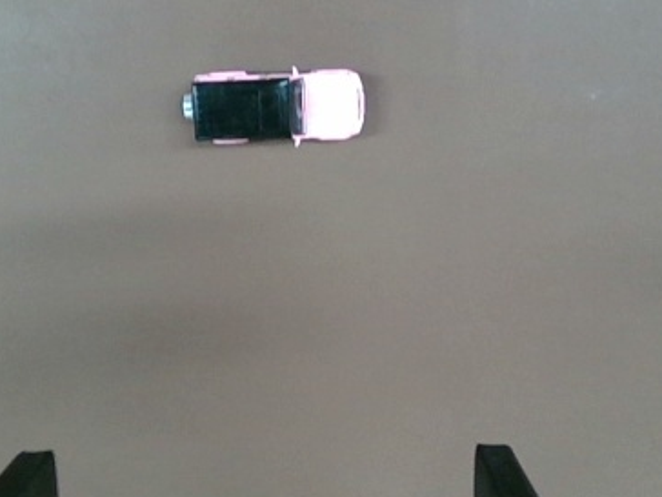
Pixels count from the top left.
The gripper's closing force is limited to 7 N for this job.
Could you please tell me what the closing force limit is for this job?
7 N
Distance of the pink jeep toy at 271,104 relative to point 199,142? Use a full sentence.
The straight-line distance between point 199,142 and the pink jeep toy at 271,104 is 0.076 m.
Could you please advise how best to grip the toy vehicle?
Gently, across its two long sides.
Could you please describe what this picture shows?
A small pink toy vehicle with a dark roof sits on a plain greyish-brown surface, seen from above, with two dark gripper tips at the bottom edge.
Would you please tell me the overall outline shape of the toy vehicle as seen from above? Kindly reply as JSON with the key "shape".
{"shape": "roughly rectangular"}
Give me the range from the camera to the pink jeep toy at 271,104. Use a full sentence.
Seen from the camera, the pink jeep toy at 271,104 lies at a depth of 0.509 m.
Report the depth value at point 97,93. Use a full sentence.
Relative to the camera, point 97,93 sits at a depth of 0.543 m.
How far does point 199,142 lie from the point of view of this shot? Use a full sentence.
The distance from the camera to point 199,142 is 0.549 m.
